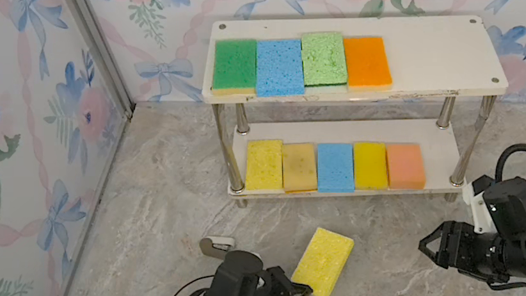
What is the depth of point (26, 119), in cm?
86.0
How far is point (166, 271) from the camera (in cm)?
94.7
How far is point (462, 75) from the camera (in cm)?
79.2
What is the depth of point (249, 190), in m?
0.988
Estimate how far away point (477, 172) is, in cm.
111.3
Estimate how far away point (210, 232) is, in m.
1.004
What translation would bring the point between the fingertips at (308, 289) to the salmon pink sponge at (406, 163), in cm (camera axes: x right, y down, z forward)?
19.9, -22.1, 16.3
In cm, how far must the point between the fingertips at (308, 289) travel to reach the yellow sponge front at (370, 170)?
28.5
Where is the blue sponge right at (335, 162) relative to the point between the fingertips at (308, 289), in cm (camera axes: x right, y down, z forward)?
5.0, -22.2, 17.0
